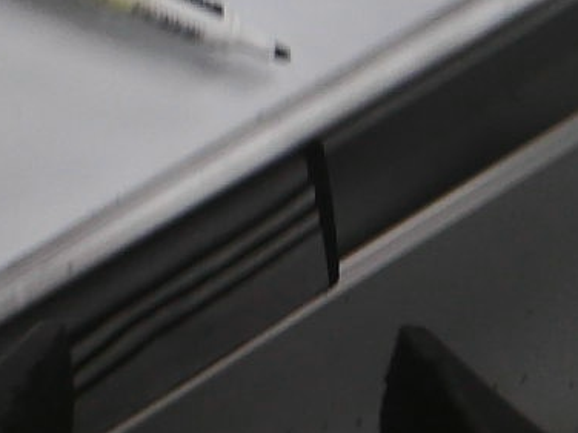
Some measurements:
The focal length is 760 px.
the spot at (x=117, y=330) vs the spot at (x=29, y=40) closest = the spot at (x=29, y=40)
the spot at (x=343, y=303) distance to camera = 1097 millimeters
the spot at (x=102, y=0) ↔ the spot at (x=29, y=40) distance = 26 millimeters
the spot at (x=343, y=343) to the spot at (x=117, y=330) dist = 680 millimeters
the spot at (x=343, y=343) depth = 1078 millimeters
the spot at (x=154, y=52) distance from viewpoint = 246 millimeters
